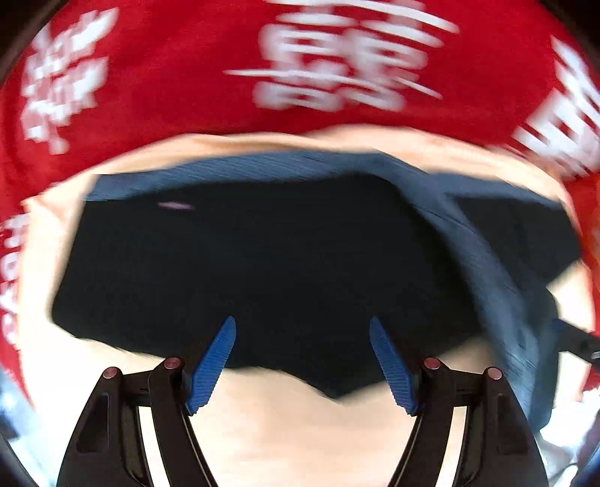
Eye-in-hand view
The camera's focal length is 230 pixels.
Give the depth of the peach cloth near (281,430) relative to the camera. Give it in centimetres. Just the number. 15.7
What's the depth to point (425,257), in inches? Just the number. 7.7
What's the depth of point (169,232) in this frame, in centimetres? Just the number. 20.9
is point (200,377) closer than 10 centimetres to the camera Yes.
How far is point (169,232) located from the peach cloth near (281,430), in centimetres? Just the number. 21.9
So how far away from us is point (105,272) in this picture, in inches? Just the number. 7.4
